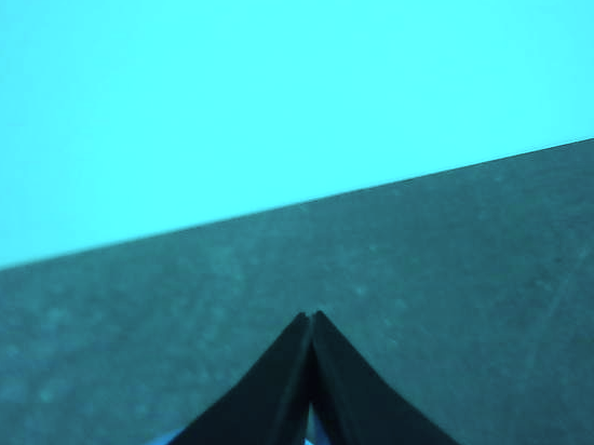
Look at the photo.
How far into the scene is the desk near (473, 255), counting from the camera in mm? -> 499 millimetres
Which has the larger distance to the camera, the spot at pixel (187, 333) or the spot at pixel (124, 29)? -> the spot at pixel (124, 29)
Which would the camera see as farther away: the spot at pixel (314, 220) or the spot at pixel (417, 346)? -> the spot at pixel (314, 220)
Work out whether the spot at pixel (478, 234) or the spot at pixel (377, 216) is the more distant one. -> the spot at pixel (377, 216)
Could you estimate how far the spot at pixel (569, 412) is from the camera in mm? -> 309 millimetres
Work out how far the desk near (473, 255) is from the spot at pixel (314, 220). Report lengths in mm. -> 249 millimetres
